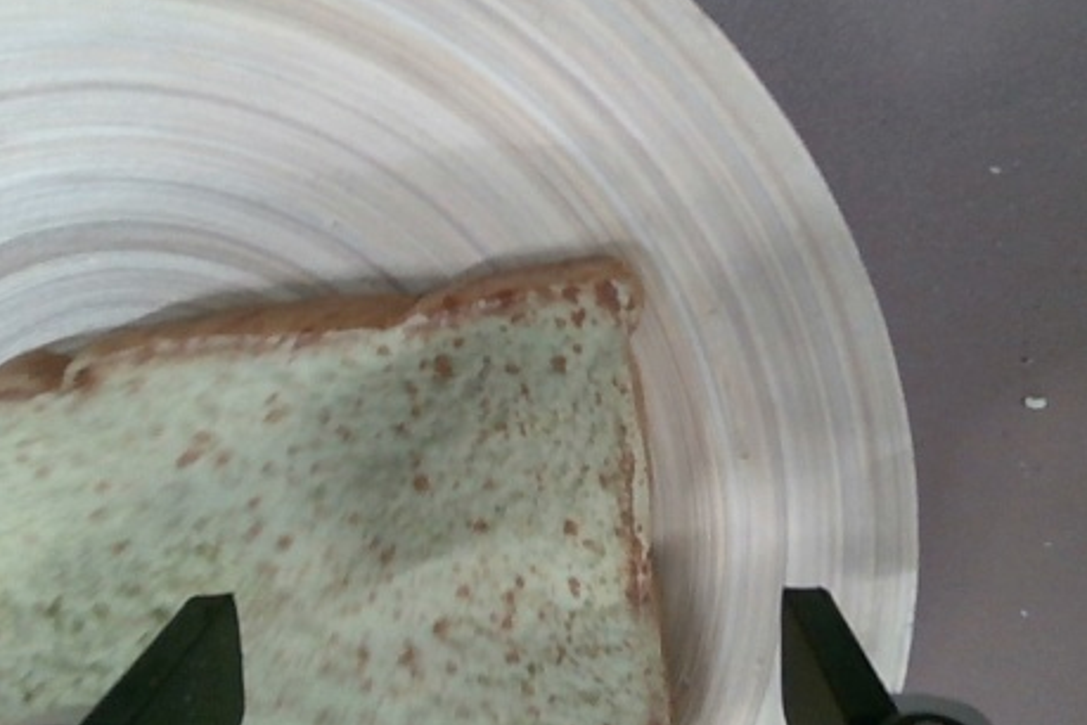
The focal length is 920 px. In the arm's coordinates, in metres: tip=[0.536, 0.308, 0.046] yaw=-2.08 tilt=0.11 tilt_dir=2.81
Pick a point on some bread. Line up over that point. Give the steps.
Bread: at (410, 477)
Going straight down, the gripper lands at: (513, 573)
Error right in the image: about -0.018 m
Error up in the image: about 0.020 m
Image right, in the arm's axes = (cos(yaw), sin(yaw)) = (cos(-2.08), sin(-2.08)) = (-0.487, -0.873)
Image up, in the arm's axes = (-sin(yaw), cos(yaw)) = (0.873, -0.487)
Move = error right * image right + error up * image up = -0.018 * (-0.487, -0.873) + 0.020 * (0.873, -0.487) = (0.026, 0.006) m
Goal = tip + move = (0.536, 0.308) + (0.026, 0.006) = (0.562, 0.314) m
Distance to move = sqrt(0.026^2 + 0.006^2) = 0.027 m
Lined up already (within 0.02 m)? 0.027 >= 0.02, so no
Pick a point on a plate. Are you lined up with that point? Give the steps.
Plate: at (190, 20)
Going straight down, the gripper lands at: (513, 573)
Error right in the image: about -0.050 m
Error up in the image: about 0.102 m
Image right, in the arm's axes = (cos(yaw), sin(yaw)) = (cos(-2.08), sin(-2.08)) = (-0.487, -0.873)
Image up, in the arm's axes = (-sin(yaw), cos(yaw)) = (0.873, -0.487)
Move = error right * image right + error up * image up = -0.050 * (-0.487, -0.873) + 0.102 * (0.873, -0.487) = (0.113, -0.006) m
Goal = tip + move = (0.536, 0.308) + (0.113, -0.006) = (0.649, 0.302) m
Distance to move = sqrt(0.113^2 + (-0.006)^2) = 0.113 m
Lined up (within 0.02 m)? 0.113 >= 0.02, so no
